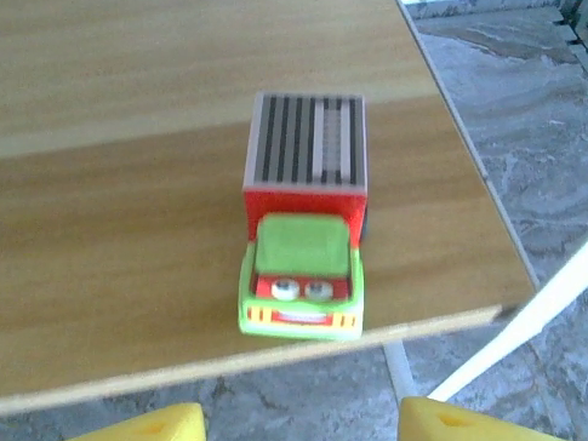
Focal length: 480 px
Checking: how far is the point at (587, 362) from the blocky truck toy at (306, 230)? Straight-line distance, the point at (587, 362) to the blocky truck toy at (306, 230): 25.6cm.
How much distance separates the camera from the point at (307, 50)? From the viewpoint of this photo, the point at (307, 50) is 17.8cm away.
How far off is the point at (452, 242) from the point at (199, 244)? A straight line from the point at (199, 244) to the point at (452, 242) would be 7.1cm long.
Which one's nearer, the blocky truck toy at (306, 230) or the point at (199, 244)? Of the blocky truck toy at (306, 230) and the point at (199, 244), the lower depth value goes to the blocky truck toy at (306, 230).
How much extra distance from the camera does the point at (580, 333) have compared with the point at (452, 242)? The depth gap between the point at (452, 242) and the farther point at (580, 333) is 15.0cm.
